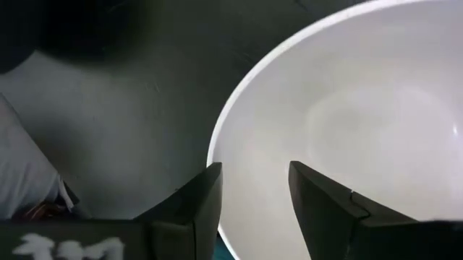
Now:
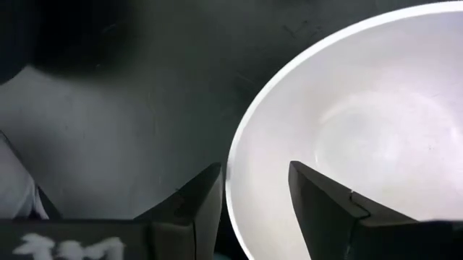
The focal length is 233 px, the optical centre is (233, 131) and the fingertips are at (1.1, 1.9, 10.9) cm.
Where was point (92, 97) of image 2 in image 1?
[101, 83]
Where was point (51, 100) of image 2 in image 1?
[62, 87]
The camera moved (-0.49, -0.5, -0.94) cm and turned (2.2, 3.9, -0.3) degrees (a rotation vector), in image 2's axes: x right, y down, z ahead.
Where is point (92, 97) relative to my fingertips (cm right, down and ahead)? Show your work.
In image 1: (101, 83)
Lens distortion: small, but the point shifts too little to triangulate reliably
Estimated depth ≈ 21.9 cm
Right of the camera = (x - centre x) · depth / focal length = (92 - 233) · 21.9 / 233 = -13.3 cm
Down from the camera = (y - centre y) · depth / focal length = (97 - 131) · 21.9 / 233 = -3.2 cm
Offset = (right, down, depth) - fingertips = (-13.3, -3.2, 21.9) - (1.1, 1.9, 10.9) = (-14.4, -5.1, 11.0) cm
Would closing now pinch that exact spot? no
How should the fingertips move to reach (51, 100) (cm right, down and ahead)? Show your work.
In image 1: (62, 87)
Lens distortion: small
Without the rotation = (62, 87) rotated by (-2.2, -3.9, 0.3) degrees = (38, 93)
Parallax in x = 38 - 51 = -13 px
Pixels from centre = 38 - 233 = -195 px
Depth = (focal length · move right - pixels from centre · move ahead) / parallax = (233 · (-0.49) - (-195) · (-0.94)) / (-13) = (-114.17 - 183.3) / (-13) = -297.47 / (-13) = 22.9 cm
Right of the camera ≈ -18.1 cm
Down from the camera ≈ -3.0 cm
Offset = (right, down, depth) - fingertips = (-18.1, -3.0, 22.9) - (1.1, 1.9, 10.9) = (-19.2, -4.9, 12.0) cm
Would closing now pinch that exact spot? no
